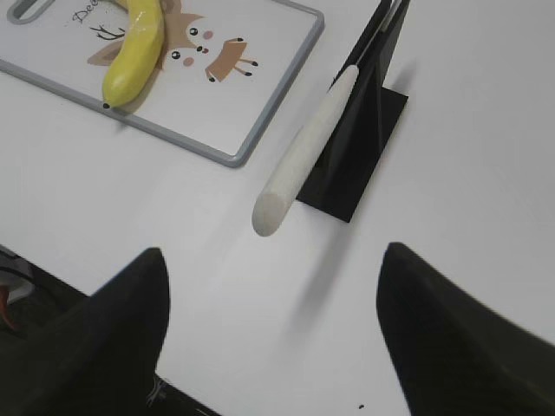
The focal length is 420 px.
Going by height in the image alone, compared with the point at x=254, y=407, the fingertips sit higher.
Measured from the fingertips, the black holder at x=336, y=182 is 10.9in away.
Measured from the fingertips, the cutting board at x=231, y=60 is 14.7in away.
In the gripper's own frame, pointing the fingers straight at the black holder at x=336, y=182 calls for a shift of 2.4in to the right and 3.2in down.
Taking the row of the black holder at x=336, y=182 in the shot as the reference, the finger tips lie below it.
